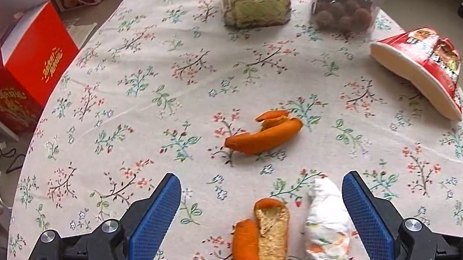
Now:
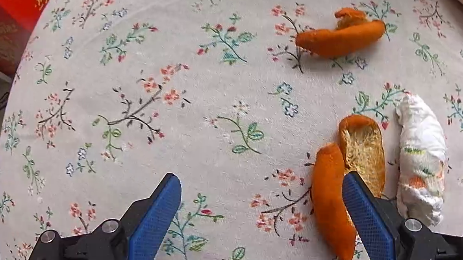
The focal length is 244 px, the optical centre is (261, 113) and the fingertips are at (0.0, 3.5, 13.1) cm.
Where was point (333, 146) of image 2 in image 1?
[247, 221]
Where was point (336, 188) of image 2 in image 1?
[252, 250]
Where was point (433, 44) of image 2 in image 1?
[358, 126]
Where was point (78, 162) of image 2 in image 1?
[79, 221]
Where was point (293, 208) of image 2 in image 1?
out of view
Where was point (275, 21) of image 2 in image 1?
[215, 126]
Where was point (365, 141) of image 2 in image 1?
[276, 217]
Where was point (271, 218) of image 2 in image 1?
out of view
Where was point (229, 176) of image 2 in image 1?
[178, 239]
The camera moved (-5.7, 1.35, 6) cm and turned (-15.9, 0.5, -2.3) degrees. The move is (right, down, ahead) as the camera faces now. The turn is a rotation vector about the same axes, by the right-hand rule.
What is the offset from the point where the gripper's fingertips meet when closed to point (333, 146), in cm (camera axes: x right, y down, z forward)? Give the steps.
Match in image 1: (247, 221)
Lens distortion: small
Corrected for the turn = (247, 221) rotated by (15.9, -0.5, 2.3) degrees = (243, 147)
Shift in x = 243 - 333 = -90 px
Pixels from centre = 243 - 261 = -18 px
Depth = (focal length · move right - pixels from centre · move ahead) / shift = (244 · (-5.7) - (-18) · 6) / (-90) = (-1390.8 - (-108)) / (-90) = -1282.8 / (-90) = 14.3 cm
Right of the camera ≈ 4.4 cm
Down from the camera ≈ 2.0 cm
Offset = (right, down, depth) - fingertips = (4.4, 2.0, 14.3) - (0.0, 3.5, 13.1) = (4.4, -1.5, 1.2) cm
Between the fingers? maybe
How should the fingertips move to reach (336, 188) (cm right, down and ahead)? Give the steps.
Match in image 1: (252, 250)
Lens distortion: too large to triangulate
Estimated depth ≈ 12.8 cm
Right of the camera ≈ 4.2 cm
Down from the camera ≈ 4.2 cm
Offset = (right, down, depth) - fingertips = (4.2, 4.2, 12.8) - (0.0, 3.5, 13.1) = (4.2, 0.7, -0.3) cm
Between the fingers? maybe
